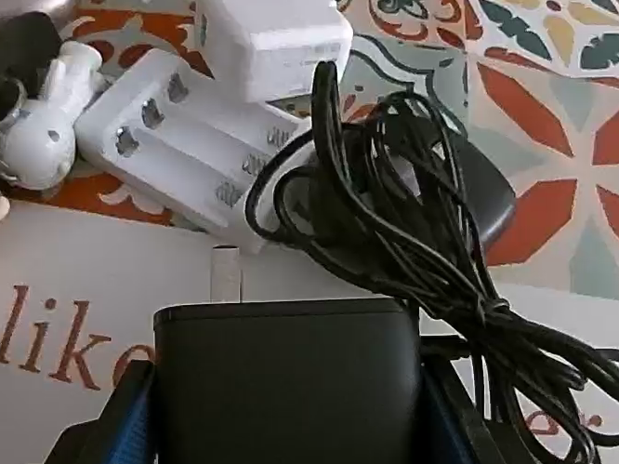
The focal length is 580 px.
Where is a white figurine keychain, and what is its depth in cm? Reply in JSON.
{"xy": [44, 130], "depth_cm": 16.3}
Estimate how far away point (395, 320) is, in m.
0.107
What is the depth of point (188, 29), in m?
0.225
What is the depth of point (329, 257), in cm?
15.6
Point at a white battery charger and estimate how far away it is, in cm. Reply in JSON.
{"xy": [188, 135], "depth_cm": 18.7}
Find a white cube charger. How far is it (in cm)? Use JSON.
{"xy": [271, 37], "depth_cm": 17.1}
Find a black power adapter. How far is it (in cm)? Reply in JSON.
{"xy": [287, 404], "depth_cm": 10.2}
